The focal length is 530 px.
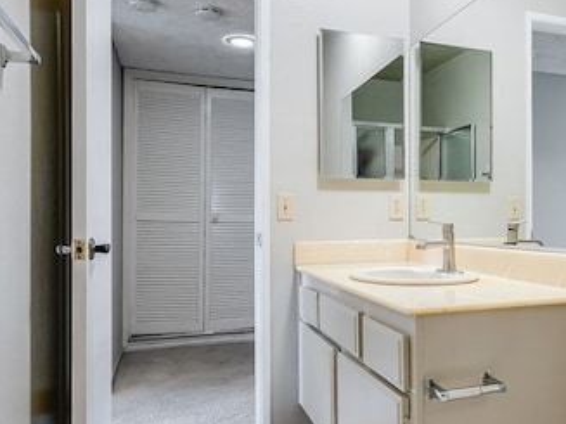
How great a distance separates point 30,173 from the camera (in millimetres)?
1564

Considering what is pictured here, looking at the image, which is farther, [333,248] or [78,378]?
[333,248]

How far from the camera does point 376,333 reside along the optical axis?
4.40 ft

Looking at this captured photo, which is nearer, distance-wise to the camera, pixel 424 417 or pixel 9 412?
pixel 424 417

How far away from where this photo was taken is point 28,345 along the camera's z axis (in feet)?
5.03

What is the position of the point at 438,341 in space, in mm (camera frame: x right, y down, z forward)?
(347, 289, 1136)

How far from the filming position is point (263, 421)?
224 centimetres

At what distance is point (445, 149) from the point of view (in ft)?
6.76

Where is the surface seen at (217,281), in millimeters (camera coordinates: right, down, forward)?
(-491, 558, 4453)

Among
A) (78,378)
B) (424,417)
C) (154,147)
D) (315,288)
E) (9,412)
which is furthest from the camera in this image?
(154,147)

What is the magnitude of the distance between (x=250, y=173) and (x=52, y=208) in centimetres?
271

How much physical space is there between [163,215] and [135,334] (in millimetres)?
923

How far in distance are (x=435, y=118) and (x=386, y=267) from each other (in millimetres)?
643

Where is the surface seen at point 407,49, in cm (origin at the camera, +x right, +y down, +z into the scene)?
(57, -74, 236)

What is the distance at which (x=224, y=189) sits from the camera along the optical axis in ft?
14.7

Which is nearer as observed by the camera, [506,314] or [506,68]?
[506,314]

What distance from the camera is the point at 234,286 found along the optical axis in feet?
14.7

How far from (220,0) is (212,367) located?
88.2 inches

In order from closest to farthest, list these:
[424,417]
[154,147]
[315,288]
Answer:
1. [424,417]
2. [315,288]
3. [154,147]

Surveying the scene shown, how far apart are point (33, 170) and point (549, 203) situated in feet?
4.74

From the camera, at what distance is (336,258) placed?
224cm

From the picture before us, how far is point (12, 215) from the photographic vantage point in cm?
139

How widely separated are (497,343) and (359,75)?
146 cm
